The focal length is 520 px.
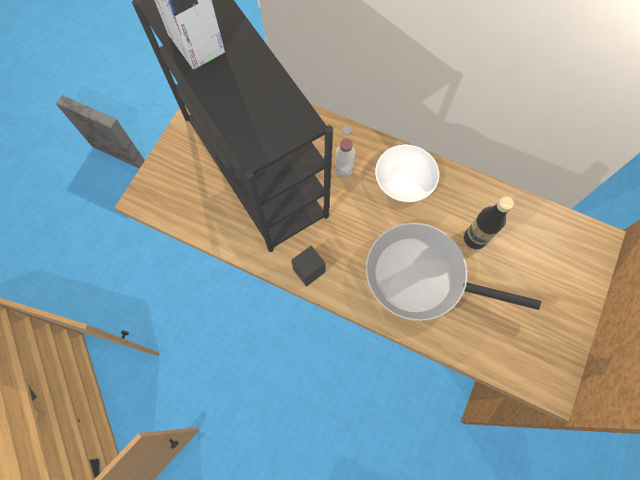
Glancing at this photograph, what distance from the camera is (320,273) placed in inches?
49.80

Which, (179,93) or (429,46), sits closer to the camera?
(179,93)

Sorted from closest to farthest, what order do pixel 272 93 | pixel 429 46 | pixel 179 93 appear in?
1. pixel 272 93
2. pixel 179 93
3. pixel 429 46

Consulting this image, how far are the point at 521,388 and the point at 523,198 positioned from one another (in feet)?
1.55

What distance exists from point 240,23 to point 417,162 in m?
0.60

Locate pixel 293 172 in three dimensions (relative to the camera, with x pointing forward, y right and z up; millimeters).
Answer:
(1060, -54, 138)

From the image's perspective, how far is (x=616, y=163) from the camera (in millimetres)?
1613

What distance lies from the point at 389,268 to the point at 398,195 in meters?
0.20

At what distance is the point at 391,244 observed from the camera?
1.31 meters

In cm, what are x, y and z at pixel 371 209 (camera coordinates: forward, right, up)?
(134.9, 13.3, 8.0)

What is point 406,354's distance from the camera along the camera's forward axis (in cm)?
215.6

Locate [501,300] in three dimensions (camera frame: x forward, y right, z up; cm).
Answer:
(122.6, 42.0, -14.0)

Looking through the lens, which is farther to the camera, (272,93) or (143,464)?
(143,464)

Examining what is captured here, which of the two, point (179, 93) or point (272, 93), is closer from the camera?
point (272, 93)

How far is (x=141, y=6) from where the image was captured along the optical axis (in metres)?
1.02

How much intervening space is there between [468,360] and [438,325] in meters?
0.10

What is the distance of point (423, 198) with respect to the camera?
1.32 metres

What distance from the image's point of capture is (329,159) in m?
1.03

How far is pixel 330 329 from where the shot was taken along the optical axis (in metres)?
2.19

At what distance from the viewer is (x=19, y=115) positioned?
2.51 m

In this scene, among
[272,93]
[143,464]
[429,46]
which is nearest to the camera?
[272,93]

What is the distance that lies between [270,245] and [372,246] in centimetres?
24.7

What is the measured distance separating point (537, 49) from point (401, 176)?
478mm
